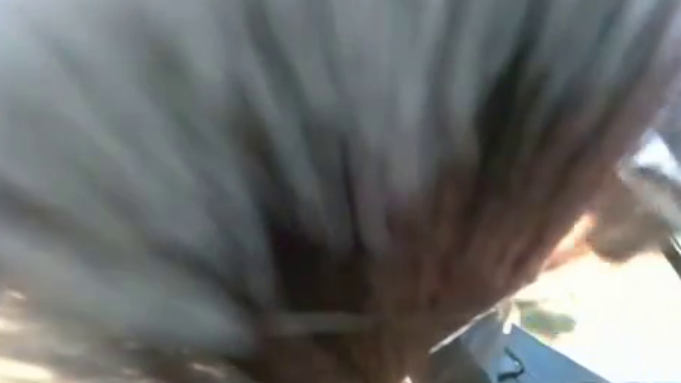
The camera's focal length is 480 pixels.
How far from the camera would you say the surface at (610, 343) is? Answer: approx. 48.3 centimetres
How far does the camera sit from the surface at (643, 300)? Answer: approx. 55.3 centimetres
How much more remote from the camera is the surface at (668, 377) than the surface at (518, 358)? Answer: approx. 40.5 centimetres
